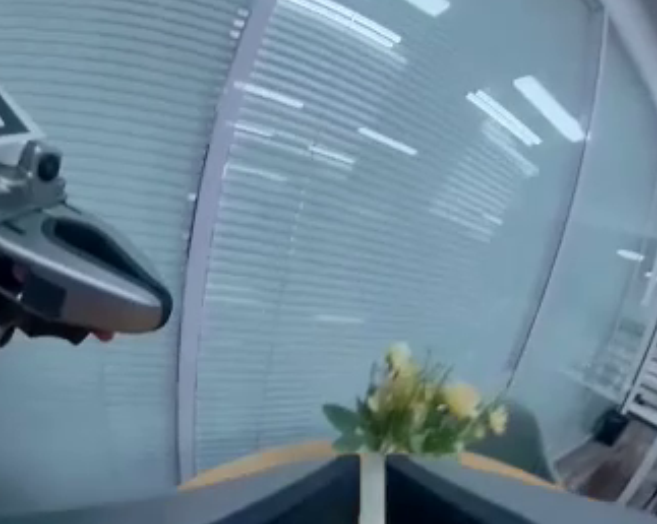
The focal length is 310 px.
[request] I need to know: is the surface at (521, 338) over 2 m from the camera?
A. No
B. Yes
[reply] A
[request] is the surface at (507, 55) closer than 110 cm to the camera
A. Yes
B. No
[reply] A
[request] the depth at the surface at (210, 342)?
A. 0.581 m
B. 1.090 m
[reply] A
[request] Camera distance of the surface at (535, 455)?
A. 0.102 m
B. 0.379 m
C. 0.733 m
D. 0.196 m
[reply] C
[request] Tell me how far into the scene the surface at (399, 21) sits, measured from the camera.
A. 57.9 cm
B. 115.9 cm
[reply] A
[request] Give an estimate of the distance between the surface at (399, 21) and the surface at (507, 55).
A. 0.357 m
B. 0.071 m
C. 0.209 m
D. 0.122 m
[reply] A
